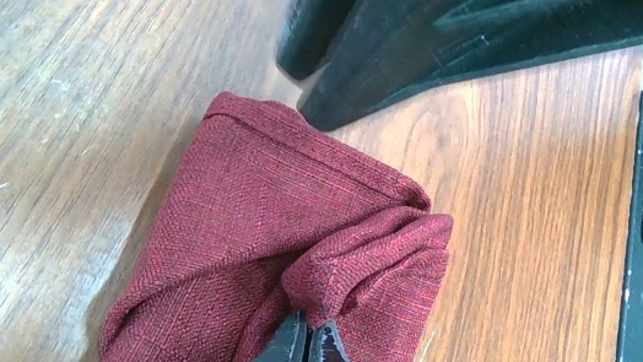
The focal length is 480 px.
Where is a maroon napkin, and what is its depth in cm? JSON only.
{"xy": [281, 220], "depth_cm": 15.1}
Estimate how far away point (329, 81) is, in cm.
9.6
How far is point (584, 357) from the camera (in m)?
0.26
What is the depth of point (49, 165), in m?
0.13
